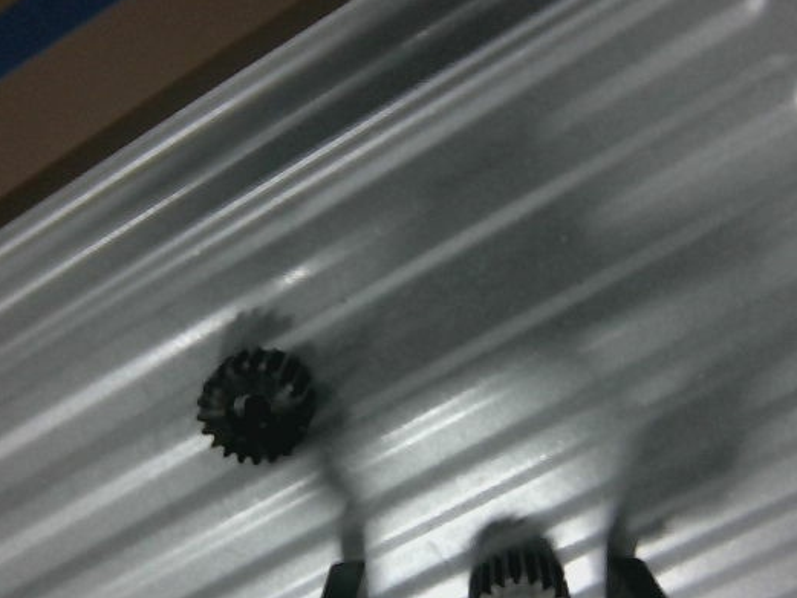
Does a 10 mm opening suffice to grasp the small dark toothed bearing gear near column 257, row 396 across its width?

No

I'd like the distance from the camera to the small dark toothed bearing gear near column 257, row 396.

Depth: 13.8 cm.

